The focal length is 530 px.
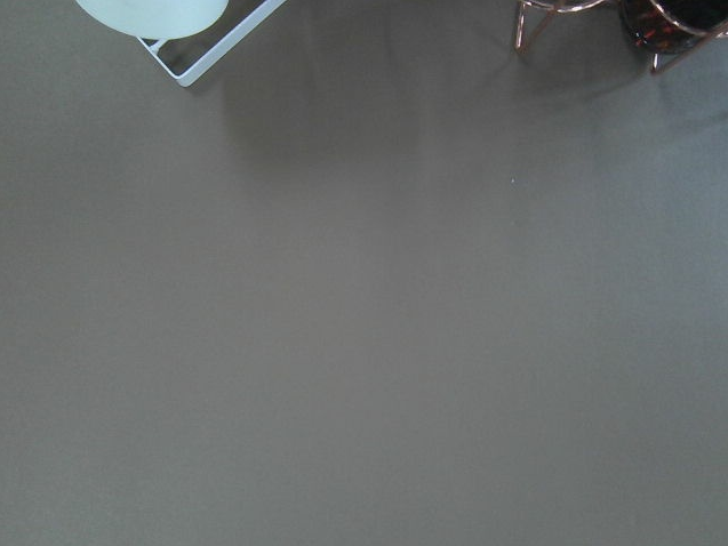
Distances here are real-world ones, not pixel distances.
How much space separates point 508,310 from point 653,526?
0.554ft

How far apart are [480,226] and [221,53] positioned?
0.197 m

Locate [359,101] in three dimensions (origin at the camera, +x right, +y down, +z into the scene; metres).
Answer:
(-0.003, -0.110, 0.341)

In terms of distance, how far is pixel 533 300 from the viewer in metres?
0.342

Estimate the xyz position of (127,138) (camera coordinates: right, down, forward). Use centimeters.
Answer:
(-14.9, -8.5, 33.6)

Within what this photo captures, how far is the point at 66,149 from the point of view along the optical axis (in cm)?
33.5

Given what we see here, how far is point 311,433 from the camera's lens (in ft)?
1.103

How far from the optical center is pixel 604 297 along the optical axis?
0.344 metres

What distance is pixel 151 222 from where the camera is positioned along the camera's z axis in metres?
0.335

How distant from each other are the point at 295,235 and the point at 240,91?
9.8cm

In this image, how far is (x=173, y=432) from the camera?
0.334m

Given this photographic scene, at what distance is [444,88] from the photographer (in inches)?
13.50

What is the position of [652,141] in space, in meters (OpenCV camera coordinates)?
(0.188, -0.086, 0.346)

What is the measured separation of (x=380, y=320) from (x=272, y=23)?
0.661 ft

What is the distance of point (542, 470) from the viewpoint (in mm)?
340

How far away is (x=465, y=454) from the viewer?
339 mm

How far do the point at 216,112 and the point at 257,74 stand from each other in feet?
0.117

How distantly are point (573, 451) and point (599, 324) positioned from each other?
0.083m
